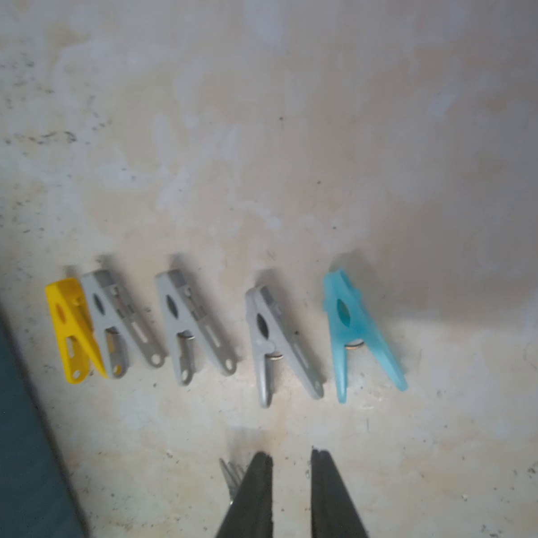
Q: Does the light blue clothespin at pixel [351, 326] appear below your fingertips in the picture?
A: No.
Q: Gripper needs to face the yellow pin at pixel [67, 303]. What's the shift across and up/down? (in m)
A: Left by 0.117 meters and up by 0.009 meters.
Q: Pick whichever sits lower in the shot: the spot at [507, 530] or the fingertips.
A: The spot at [507, 530].
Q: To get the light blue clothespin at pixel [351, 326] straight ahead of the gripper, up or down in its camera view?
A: Up.
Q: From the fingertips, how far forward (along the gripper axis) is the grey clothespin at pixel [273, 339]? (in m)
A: 0.046 meters.
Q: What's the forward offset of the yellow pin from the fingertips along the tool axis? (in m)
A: 0.070 meters.
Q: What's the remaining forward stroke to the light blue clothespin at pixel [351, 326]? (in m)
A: 0.040 meters.
